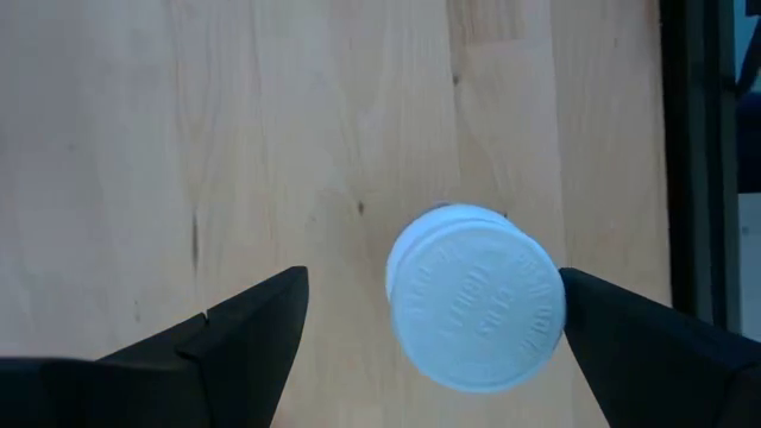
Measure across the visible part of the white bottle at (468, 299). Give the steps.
Actual size ≈ 4.3 cm
Edge pixels: (388, 299), (565, 299)
Apparent size = 565 - 388 = 177 px
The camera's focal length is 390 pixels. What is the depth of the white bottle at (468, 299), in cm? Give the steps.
Distance = focal length × actual size / apparent size = 390 × 4.3 / 177 = 9.5 cm
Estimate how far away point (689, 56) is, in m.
0.17
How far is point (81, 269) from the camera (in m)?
0.21
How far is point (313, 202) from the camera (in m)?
0.20
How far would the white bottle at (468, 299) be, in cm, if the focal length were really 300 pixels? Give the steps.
Distance = focal length × actual size / apparent size = 300 × 4.3 / 177 = 7.3 cm
